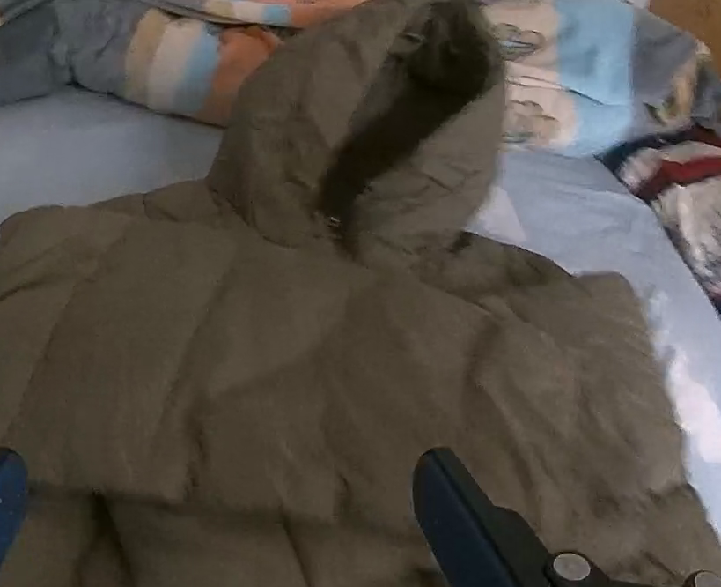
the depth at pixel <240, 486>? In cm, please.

20.5 cm

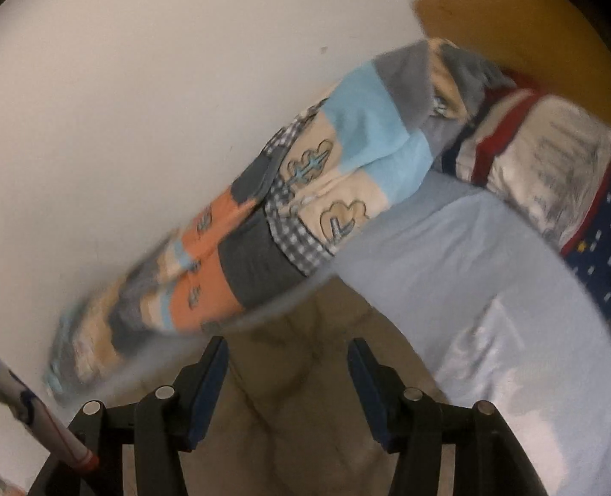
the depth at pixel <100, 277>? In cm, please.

92.3 cm

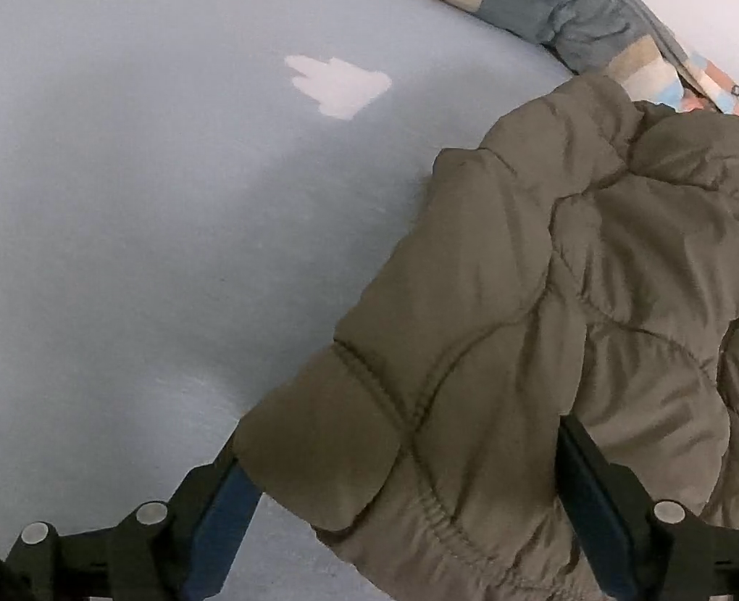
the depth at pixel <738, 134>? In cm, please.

16.2 cm

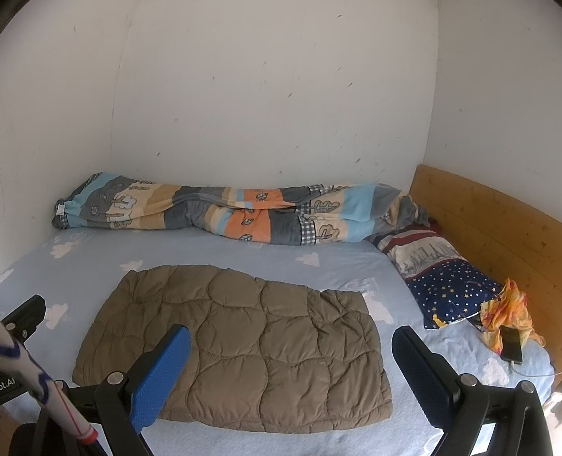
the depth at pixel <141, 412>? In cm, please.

5.4 cm

